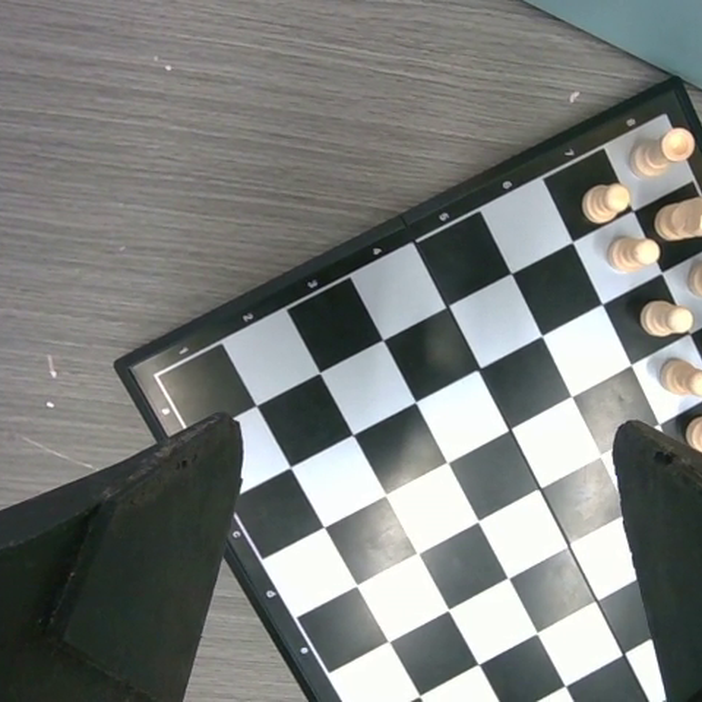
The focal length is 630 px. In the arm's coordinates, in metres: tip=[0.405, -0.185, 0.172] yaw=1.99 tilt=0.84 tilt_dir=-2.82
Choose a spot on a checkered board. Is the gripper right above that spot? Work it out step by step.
Checkered board: pixel (430, 372)
Spot straight below the gripper: (397, 384)
Error right in the picture ~ 0.015 m
Error up in the picture ~ 0.005 m
Picture right, in the arm's axes = (cos(yaw), sin(yaw)) = (cos(1.99), sin(1.99)) = (-0.407, 0.913)
Picture up, in the arm's axes = (-sin(yaw), cos(yaw)) = (-0.913, -0.407)
Move = error right * picture right + error up * picture up = 0.015 * (-0.407, 0.913) + 0.005 * (-0.913, -0.407) = (-0.011, 0.012) m
Target = tip + move = (0.405, -0.185) + (-0.011, 0.012) = (0.394, -0.173) m
Length of the move = sqrt((-0.011)**2 + 0.012**2) = 0.016 m
Lined up (within 0.02 m)? 0.016 < 0.02, so yes
